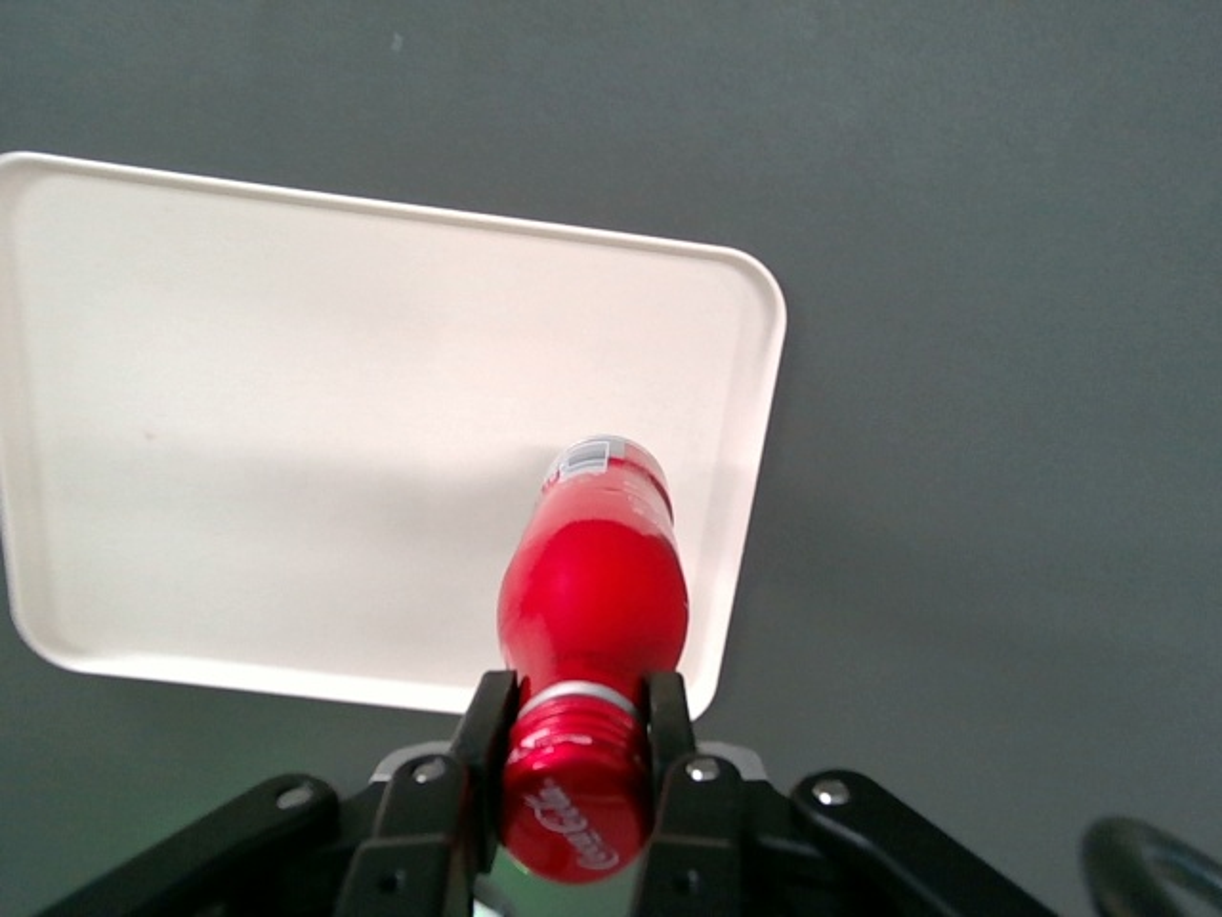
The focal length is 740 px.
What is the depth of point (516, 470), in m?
0.38
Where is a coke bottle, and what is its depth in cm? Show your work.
Location: (592, 612)
Opposite edges: (506, 660), (676, 660)
Size in pixels = 676 - 506 = 170 px
Real size ≈ 4.0 cm
Depth = focal length · real size / size in pixels = 740 · 4.0 / 170 = 17.4 cm
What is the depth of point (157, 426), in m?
0.36
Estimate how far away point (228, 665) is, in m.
0.40
